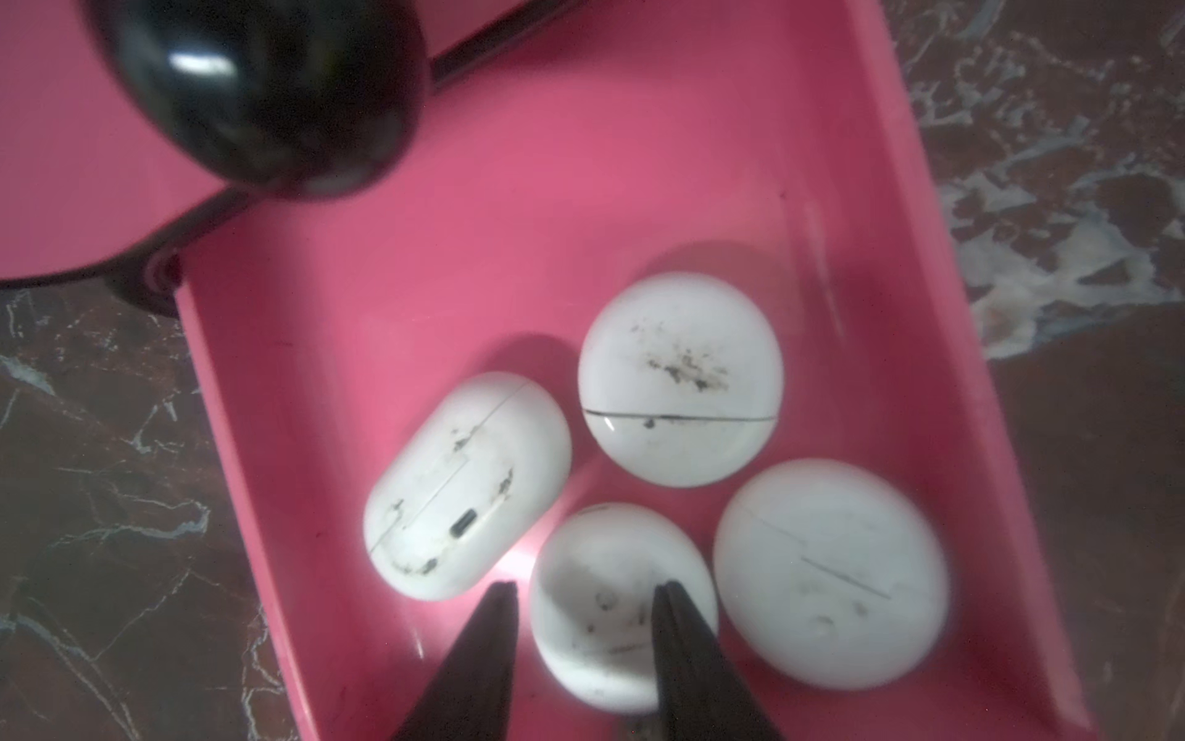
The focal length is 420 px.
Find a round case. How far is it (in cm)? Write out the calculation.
Pixel: (602, 641)
Endpoints: (558, 682), (676, 527)
Apparent size = sqrt((676 - 558)^2 + (682 - 527)^2) = 195 px
Real size ≈ 4.6 cm
Depth = focal length * real size / apparent size = 420 * 4.6 / 195 = 9.9 cm
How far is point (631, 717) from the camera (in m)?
0.110
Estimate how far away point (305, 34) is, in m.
0.038
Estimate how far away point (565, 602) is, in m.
0.104
